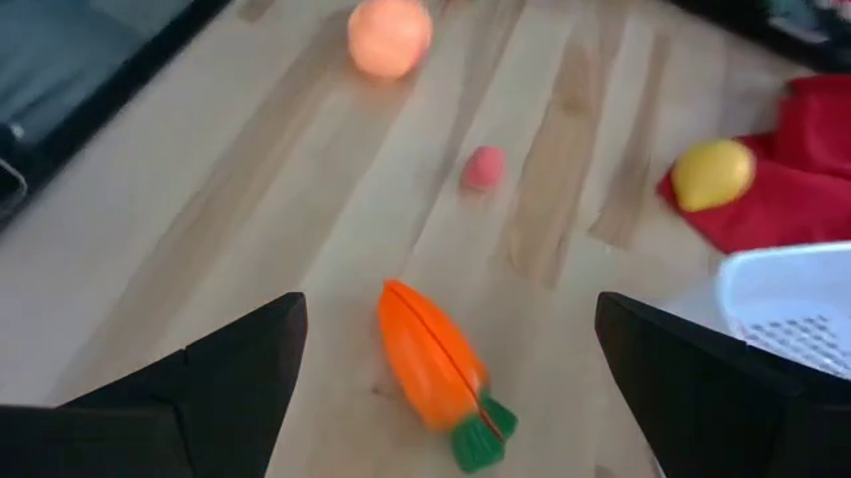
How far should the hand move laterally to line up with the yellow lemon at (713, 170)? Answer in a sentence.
I'd say 7.0in right.
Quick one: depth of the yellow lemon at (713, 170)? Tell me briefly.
11.0in from the camera.
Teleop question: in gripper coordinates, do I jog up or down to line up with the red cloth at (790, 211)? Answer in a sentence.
It's down.
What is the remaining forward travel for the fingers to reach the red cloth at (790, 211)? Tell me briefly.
7.7in ahead.
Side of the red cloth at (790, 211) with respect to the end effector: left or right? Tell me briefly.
The red cloth at (790, 211)? right.
